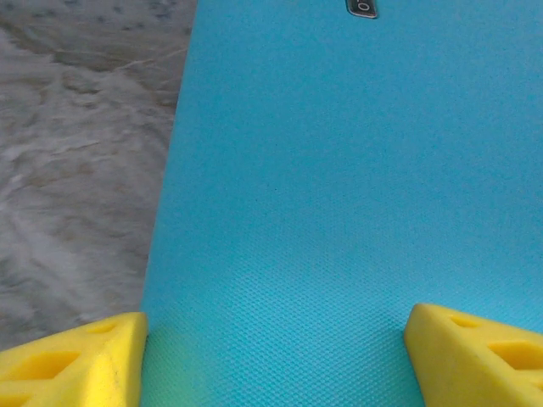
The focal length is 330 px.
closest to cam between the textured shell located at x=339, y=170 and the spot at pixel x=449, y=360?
The spot at pixel x=449, y=360

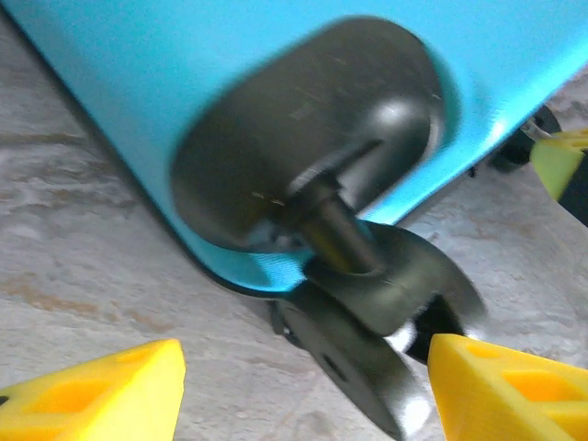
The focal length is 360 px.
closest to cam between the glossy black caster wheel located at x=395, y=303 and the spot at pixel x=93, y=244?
The glossy black caster wheel located at x=395, y=303

